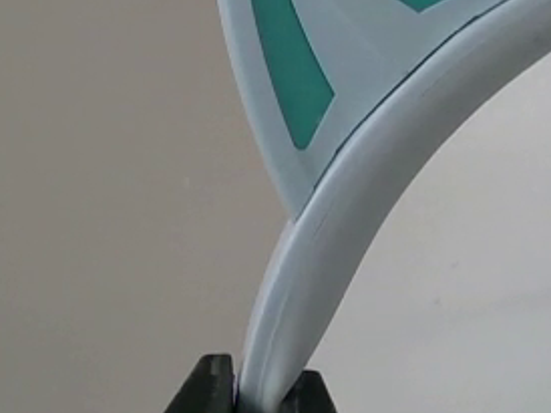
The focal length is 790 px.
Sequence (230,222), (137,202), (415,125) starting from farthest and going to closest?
(230,222) → (137,202) → (415,125)

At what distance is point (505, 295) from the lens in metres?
0.566

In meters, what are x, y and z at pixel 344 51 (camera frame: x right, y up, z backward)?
(0.011, 0.023, -0.123)

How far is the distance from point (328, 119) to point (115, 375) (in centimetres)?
50.1

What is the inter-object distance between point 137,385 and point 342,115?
1.676 ft

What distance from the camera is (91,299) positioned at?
59.5 centimetres

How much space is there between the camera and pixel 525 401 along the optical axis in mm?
497

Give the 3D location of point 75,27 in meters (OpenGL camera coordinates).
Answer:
(-0.162, 0.143, -0.661)

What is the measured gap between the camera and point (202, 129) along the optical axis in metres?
0.718

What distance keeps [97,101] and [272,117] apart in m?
0.553

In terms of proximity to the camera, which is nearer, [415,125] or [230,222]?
[415,125]

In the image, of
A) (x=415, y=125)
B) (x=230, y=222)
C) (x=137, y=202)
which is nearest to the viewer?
(x=415, y=125)

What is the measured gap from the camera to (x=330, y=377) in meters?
0.657

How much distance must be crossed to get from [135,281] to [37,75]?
0.175 metres

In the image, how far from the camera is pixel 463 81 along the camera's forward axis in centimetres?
12.0

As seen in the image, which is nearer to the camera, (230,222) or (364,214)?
(364,214)

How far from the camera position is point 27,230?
22.76 inches

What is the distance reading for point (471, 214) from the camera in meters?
0.647

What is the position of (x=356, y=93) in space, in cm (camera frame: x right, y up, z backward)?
(1.2, 1.7, -12.3)

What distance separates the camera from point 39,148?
0.606 metres

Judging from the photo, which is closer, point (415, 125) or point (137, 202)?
point (415, 125)

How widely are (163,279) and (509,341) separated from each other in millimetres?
276

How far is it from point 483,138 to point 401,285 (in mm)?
150
